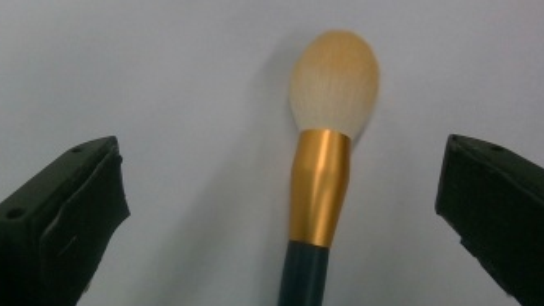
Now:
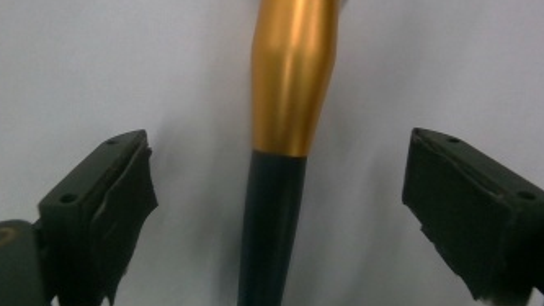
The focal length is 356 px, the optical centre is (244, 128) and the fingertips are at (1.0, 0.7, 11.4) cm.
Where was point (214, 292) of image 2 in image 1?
out of view
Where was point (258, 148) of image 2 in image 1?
[293, 238]
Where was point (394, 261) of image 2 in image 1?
out of view
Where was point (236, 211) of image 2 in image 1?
[274, 286]
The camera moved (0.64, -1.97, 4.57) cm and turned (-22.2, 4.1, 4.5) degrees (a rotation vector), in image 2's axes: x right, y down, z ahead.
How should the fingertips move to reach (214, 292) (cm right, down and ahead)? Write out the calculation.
In image 1: out of view, so can't triangulate
Depth by eye ≈ 12.1 cm
Right of the camera = (x - centre x) · depth / focal length = (214 - 244) · 12.1 / 356 = -1.0 cm
Down from the camera = (y - centre y) · depth / focal length = (292 - 128) · 12.1 / 356 = 5.6 cm
From the fingertips = (right, down, depth) - fingertips = (-1.0, 5.6, 12.1) - (1.0, 0.7, 11.4) = (-2.0, 4.9, 0.7) cm
Would closing now pinch that exact spot? no
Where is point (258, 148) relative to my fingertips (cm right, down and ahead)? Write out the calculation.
In image 1: (293, 238)
Lens distortion: small
Without the rotation = (293, 238) rotated by (22.2, -4.1, -4.5) degrees = (268, 94)
Shift in y = 94 - 148 = -54 px
Pixels from centre = 94 - 128 = -34 px
Depth = (focal length · move down - pixels from centre · move ahead) / shift = (356 · (-1.97) - (-34) · 4.57) / (-54) = (-701.32 - (-155.38)) / (-54) = -545.94 / (-54) = 10.1 cm
Right of the camera = (x - centre x) · depth / focal length = (258 - 244) · 10.1 / 356 = 0.4 cm
Down from the camera = (y - centre y) · depth / focal length = (148 - 128) · 10.1 / 356 = 0.6 cm
From the fingertips = (right, down, depth) - fingertips = (0.4, 0.6, 10.1) - (1.0, 0.7, 11.4) = (-0.6, -0.1, -1.3) cm
Would closing now pinch that exact spot? yes
